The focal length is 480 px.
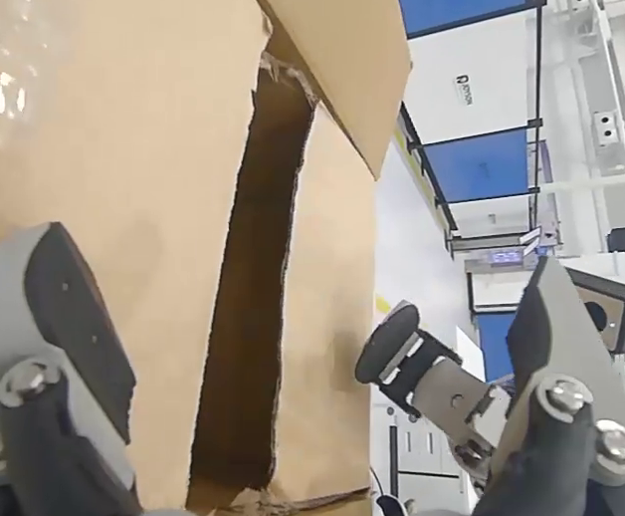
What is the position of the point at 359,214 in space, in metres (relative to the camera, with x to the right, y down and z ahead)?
(0.035, -0.032, 0.349)

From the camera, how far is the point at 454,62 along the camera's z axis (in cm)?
325.7

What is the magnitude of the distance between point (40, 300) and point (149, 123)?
0.090 m

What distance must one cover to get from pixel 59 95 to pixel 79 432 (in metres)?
0.093

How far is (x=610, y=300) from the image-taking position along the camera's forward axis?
27.4cm

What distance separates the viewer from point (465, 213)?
5854 mm

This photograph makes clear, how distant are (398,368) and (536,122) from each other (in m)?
4.160

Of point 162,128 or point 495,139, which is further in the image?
point 495,139

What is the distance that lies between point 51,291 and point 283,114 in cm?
24.6

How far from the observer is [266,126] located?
320 millimetres

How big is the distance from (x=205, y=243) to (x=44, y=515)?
0.394ft

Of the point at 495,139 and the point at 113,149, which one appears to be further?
the point at 495,139

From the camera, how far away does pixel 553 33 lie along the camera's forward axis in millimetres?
6438

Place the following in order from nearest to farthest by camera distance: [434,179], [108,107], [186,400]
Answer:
[108,107] → [186,400] → [434,179]

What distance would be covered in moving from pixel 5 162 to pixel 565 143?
7.710 m

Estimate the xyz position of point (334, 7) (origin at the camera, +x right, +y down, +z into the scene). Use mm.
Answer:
(14, -152, 281)

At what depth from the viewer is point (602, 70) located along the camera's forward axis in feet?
20.941

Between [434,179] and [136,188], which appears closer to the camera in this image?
[136,188]

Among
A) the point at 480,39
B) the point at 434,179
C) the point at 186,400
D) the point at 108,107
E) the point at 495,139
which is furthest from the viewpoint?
the point at 434,179

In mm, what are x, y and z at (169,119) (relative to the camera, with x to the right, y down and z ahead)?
(-50, -49, 164)

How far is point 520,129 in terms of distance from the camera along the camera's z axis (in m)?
3.988

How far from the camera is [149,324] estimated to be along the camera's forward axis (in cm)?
14.6

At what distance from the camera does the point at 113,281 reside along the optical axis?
13.3 centimetres
